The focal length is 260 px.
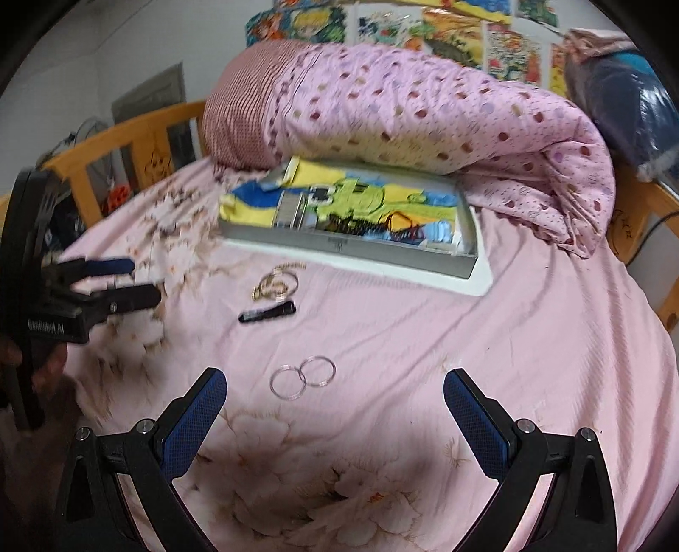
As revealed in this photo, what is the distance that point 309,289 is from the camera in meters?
0.271

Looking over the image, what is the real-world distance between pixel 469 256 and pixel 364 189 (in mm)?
254

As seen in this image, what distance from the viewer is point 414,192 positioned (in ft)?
1.415

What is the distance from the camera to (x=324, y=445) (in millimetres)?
155

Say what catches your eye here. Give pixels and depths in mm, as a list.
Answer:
- black clip (267,314): 246 mm
- tray (352,250): 303 mm
- sheet (530,331): 204 mm

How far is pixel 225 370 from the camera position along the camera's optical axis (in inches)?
7.90

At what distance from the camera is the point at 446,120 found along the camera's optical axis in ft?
0.994

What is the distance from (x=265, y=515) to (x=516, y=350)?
0.243 m

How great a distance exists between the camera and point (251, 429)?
161 mm

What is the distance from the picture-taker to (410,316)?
0.239 m

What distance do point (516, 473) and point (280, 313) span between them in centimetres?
22.9

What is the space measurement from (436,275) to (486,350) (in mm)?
113

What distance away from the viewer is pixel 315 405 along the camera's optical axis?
0.594 ft

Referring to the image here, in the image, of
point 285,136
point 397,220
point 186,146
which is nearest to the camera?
point 397,220

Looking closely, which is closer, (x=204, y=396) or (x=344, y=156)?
(x=204, y=396)

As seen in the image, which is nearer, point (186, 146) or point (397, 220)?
point (397, 220)

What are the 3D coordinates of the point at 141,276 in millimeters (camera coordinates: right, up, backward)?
(-268, 27, -289)

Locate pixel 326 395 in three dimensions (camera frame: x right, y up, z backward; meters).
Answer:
(-0.006, -0.075, -0.188)
